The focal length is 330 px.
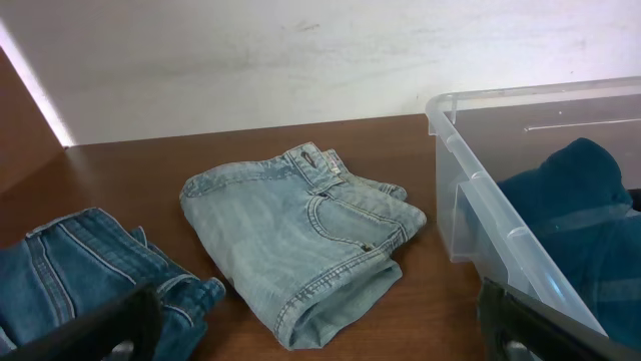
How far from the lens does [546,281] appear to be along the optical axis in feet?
0.436

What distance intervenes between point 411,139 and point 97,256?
1.441 ft

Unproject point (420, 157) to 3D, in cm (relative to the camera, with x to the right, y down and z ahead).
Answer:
(14.4, -3.5, 47.8)

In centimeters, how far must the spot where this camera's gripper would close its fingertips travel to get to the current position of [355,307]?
19.6

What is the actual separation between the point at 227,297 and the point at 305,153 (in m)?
0.199

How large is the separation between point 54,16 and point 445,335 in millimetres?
726

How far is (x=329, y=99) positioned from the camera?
59.7 centimetres

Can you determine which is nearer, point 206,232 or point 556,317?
point 556,317

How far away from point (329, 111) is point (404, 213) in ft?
1.071

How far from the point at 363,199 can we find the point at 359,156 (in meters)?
0.148

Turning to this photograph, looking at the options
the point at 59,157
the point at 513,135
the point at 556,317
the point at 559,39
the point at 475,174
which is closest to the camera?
the point at 556,317

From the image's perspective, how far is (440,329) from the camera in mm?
258

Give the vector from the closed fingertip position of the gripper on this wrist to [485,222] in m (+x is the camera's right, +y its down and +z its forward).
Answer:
(0.093, -0.011, 0.088)

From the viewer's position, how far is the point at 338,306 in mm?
268

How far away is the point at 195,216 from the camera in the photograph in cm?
35.4

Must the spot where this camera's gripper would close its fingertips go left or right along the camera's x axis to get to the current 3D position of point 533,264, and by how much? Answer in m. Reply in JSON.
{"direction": "right", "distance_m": 0.094}

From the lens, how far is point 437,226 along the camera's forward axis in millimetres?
357

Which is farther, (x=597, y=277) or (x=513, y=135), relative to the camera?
(x=513, y=135)

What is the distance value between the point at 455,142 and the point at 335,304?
157mm

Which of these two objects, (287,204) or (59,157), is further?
(59,157)

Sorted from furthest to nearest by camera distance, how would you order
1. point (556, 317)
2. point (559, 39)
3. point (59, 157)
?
point (59, 157) → point (559, 39) → point (556, 317)

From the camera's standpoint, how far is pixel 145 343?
8.7cm

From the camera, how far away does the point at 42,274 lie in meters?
0.271

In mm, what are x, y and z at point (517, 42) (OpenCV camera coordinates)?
(324, -230, 534)

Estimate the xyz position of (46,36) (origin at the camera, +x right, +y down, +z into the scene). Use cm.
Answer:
(-47.1, -24.8, 55.1)

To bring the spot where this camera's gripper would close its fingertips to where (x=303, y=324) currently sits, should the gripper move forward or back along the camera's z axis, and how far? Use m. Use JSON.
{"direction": "forward", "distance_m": 0.143}

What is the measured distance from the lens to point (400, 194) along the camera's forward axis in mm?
385
